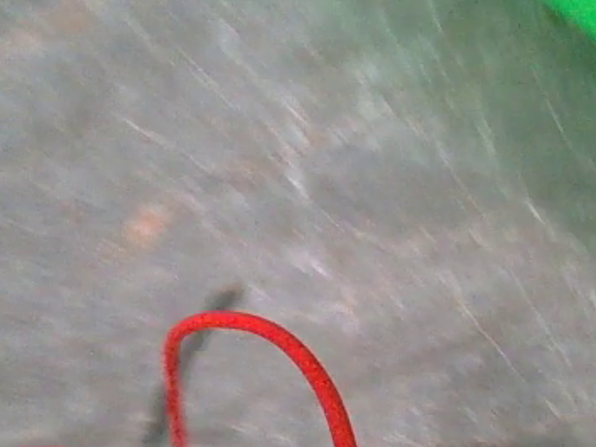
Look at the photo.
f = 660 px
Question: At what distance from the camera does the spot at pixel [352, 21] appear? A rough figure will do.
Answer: 252 millimeters.

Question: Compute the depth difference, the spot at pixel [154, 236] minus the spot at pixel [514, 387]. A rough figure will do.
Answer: 51 millimeters.

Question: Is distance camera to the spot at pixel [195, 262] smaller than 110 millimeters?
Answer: No.

